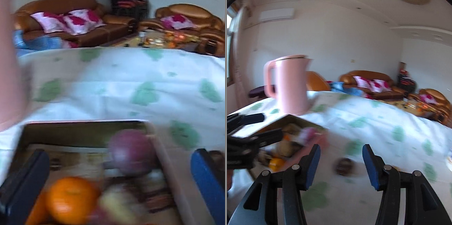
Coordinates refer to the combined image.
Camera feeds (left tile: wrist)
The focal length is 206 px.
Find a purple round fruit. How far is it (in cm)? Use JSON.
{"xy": [132, 148], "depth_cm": 19.4}
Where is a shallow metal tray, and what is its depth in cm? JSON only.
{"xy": [84, 127], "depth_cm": 23.2}
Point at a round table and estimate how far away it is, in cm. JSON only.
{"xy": [192, 81], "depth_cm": 41.6}
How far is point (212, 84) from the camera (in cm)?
41.7
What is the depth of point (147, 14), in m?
4.191
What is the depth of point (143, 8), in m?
3.969
